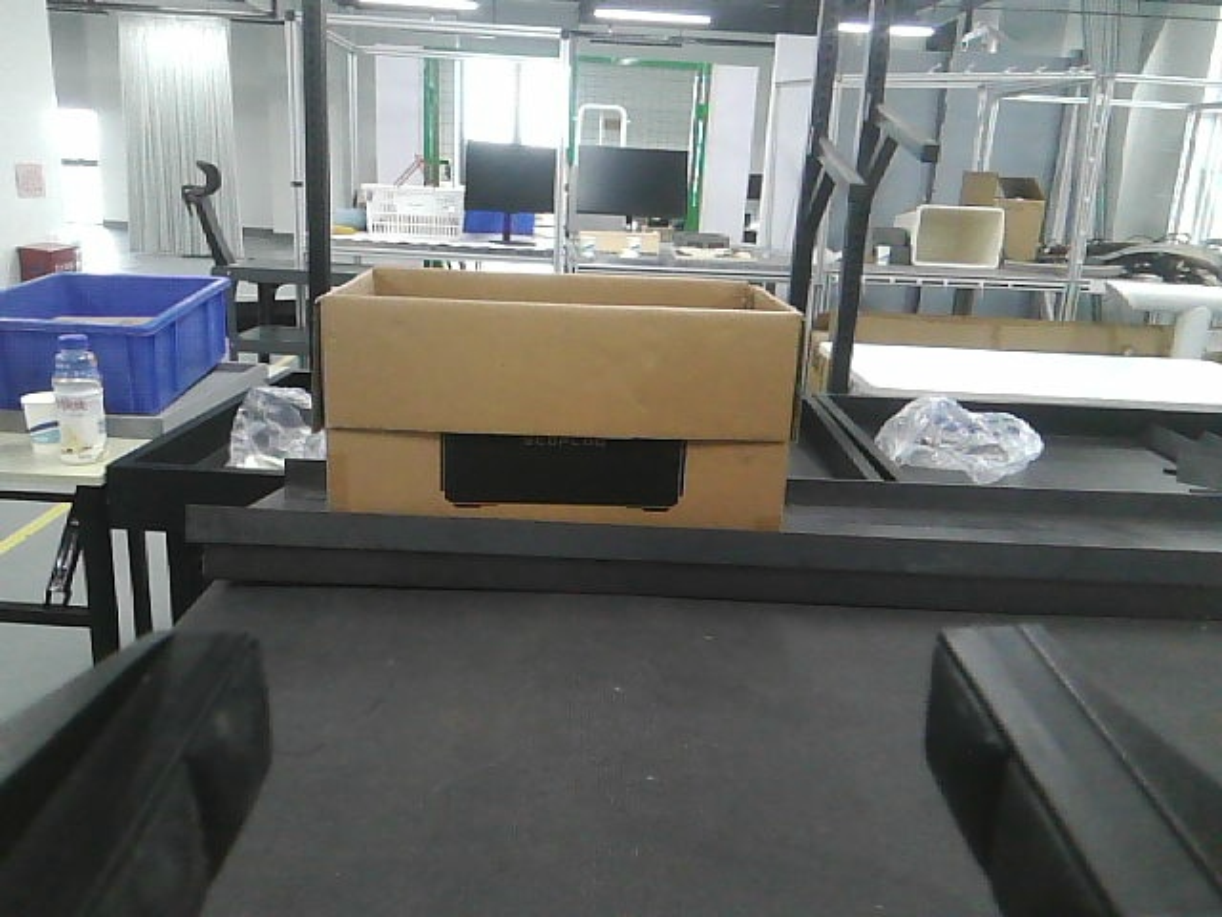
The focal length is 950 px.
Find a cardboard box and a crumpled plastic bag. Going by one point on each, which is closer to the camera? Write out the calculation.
Cardboard box: at (558, 421), depth ≈ 89.4 cm
Crumpled plastic bag: at (961, 440), depth ≈ 166.0 cm
Depths: 89.4 < 166.0
Closer: cardboard box
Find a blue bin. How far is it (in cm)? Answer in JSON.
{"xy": [105, 329], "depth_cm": 145.2}
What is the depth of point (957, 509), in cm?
117.9
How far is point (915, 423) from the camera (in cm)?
170.5
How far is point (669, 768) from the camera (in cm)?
67.7
